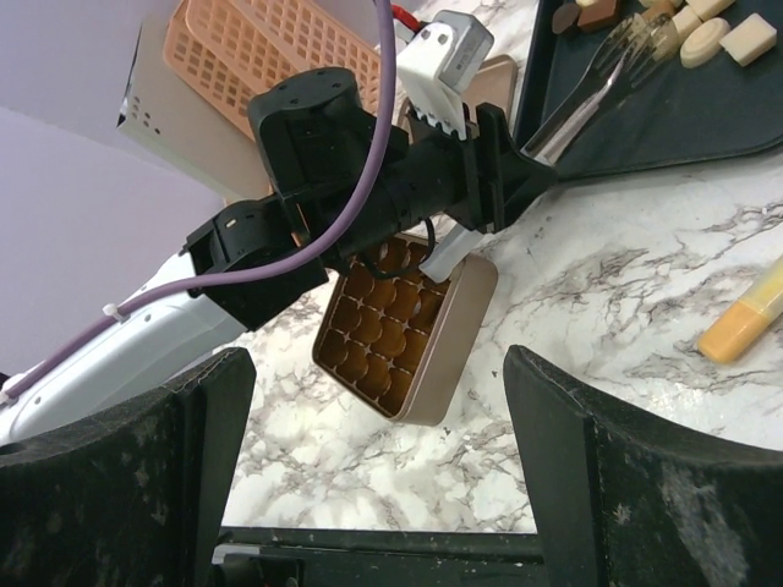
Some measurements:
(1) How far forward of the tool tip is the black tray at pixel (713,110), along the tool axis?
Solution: 26.9 cm
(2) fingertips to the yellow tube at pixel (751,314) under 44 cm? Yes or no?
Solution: Yes
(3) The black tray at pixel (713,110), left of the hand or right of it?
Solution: Right
